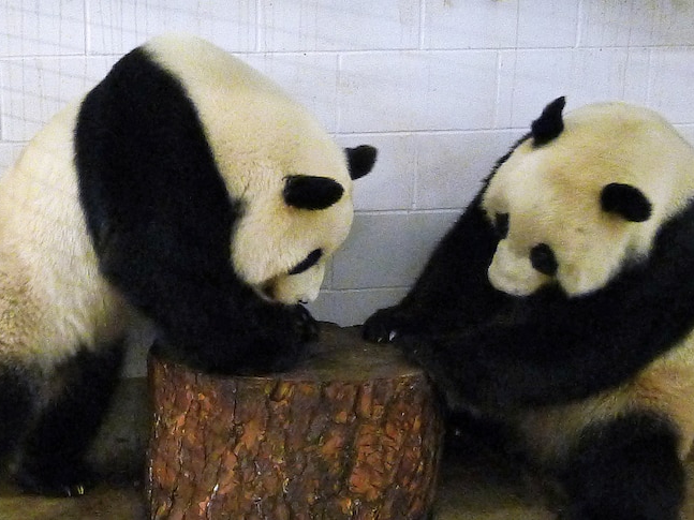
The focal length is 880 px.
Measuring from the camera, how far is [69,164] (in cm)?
274

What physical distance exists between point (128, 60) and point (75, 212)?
0.50 metres

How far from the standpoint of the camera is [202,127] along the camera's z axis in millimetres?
2565

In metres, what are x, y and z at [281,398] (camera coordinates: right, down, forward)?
(-0.20, 0.42, 2.67)

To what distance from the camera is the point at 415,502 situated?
116 inches

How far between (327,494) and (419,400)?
1.37ft

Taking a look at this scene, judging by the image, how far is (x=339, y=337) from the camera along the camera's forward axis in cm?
314

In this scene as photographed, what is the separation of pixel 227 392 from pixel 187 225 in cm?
54

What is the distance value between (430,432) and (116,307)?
1.15 m

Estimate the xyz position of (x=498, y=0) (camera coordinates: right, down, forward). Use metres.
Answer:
(0.59, -1.01, 3.47)

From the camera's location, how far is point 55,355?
9.63 feet

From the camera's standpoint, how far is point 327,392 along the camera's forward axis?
2.66 m

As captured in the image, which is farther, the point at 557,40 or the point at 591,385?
the point at 557,40

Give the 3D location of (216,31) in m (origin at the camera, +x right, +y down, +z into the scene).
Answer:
(-0.49, -0.86, 3.29)

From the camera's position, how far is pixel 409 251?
3.66 metres

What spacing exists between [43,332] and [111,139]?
0.72 metres

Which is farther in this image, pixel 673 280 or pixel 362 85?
pixel 362 85

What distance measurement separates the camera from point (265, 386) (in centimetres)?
266

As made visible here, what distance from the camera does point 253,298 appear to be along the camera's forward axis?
2.75m

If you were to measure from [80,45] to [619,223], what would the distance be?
1997 millimetres

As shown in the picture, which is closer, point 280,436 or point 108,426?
point 280,436
